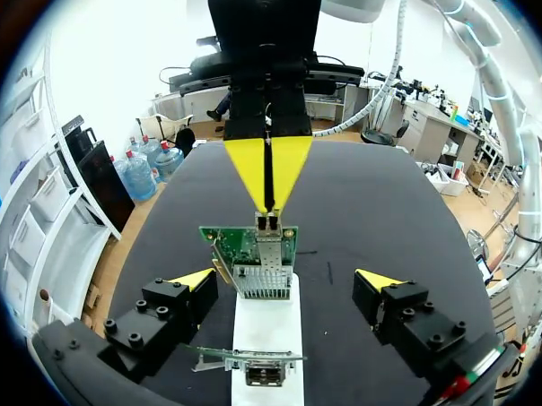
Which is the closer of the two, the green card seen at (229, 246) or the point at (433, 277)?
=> The green card seen at (229, 246)
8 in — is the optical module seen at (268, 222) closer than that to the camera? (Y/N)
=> Y
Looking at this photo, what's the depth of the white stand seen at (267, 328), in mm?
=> 187 mm
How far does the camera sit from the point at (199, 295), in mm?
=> 79 mm
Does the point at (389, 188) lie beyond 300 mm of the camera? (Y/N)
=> Y
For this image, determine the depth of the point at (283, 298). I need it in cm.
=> 20.8 cm
